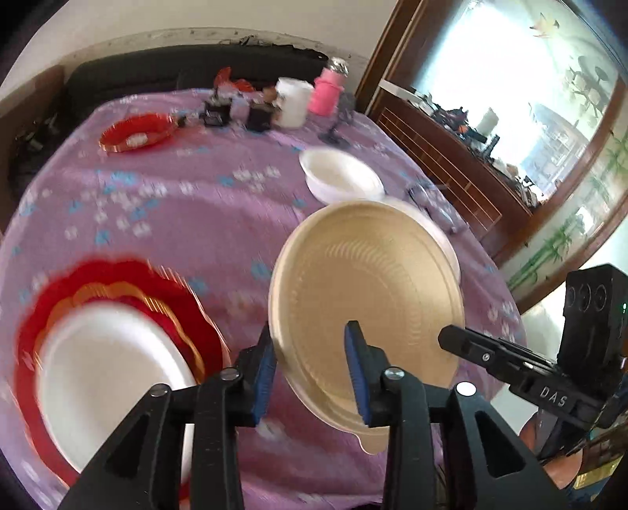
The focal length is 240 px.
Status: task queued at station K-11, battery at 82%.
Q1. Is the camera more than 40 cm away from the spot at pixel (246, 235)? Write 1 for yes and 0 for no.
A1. 0

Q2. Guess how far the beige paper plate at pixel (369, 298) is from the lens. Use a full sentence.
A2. From the viewpoint of this photo, the beige paper plate at pixel (369, 298) is 16.3 cm away.

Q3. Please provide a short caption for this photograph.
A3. Gripper handling dishes at a dining table

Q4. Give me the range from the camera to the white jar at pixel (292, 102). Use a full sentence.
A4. Relative to the camera, the white jar at pixel (292, 102) sits at a depth of 43.5 cm.

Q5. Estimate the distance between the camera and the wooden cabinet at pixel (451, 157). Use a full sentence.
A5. The z-distance from the camera to the wooden cabinet at pixel (451, 157) is 92.7 cm.

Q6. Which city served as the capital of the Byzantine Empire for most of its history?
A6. Constantinople served as the capital of the Byzantine Empire for most of its history.

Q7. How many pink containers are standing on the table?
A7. One

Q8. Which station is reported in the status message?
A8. K-11

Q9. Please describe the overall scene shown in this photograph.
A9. A table covered with a purple floral cloth holds red and white dishes, a pink container and several small items. Black gripper jaws are positioned around a beige dish in the foreground. A dark seat and a wooden cabinet can be seen beyond the table.

